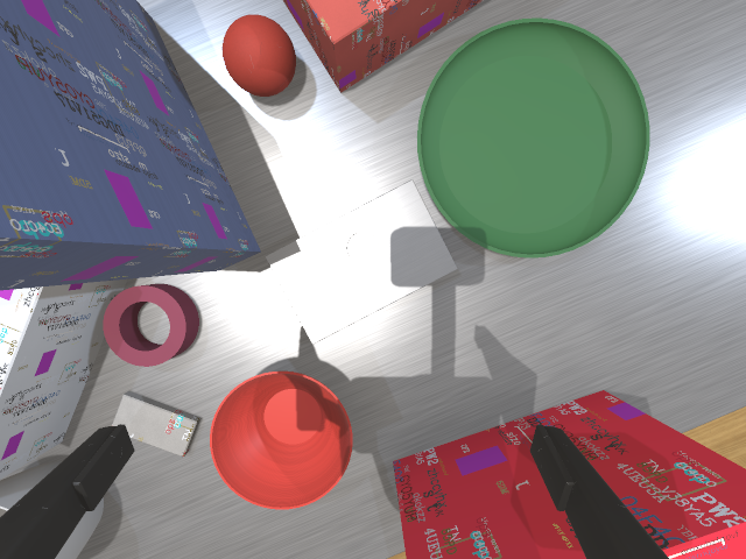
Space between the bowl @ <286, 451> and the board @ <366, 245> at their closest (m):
0.022
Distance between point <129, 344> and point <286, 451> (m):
0.124
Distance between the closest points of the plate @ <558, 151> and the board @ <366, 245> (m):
0.005
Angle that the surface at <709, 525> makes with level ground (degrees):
90
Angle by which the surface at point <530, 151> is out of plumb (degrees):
90
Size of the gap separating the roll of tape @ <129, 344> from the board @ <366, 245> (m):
0.061
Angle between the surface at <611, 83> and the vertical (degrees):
57
